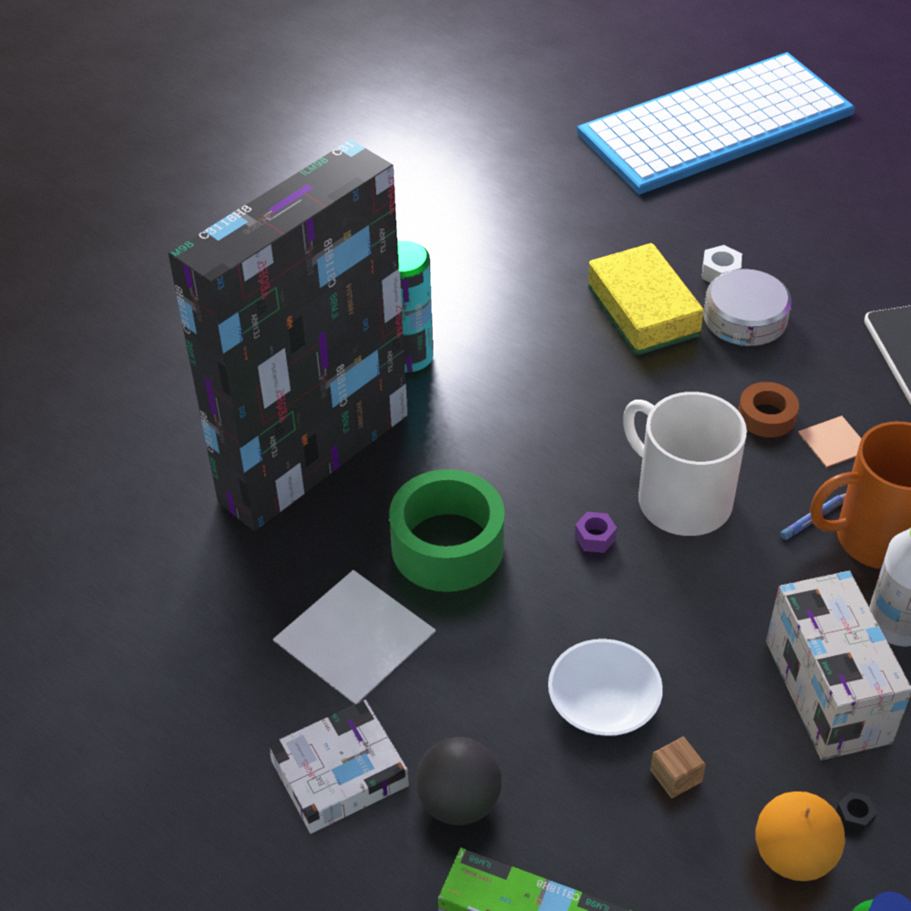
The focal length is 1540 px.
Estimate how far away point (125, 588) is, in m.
1.358
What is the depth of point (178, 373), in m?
1.537
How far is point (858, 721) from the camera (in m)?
1.199
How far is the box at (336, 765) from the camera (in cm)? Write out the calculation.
Actual size: about 8.9 cm
Endpoints: (287, 790), (389, 740)
Size in pixels = sqrt((389 - 287)^2 + (790 - 740)^2) = 114 px
Depth = focal length * actual size / size in pixels = 1540 * 8.9 / 114 = 120.2 cm
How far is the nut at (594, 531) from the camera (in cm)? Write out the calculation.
Actual size: about 3.6 cm
Endpoints: (575, 530), (615, 533)
Size in pixels = sqrt((615 - 575)^2 + (533 - 530)^2) = 40 px
Depth = focal length * actual size / size in pixels = 1540 * 3.6 / 40 = 138.6 cm
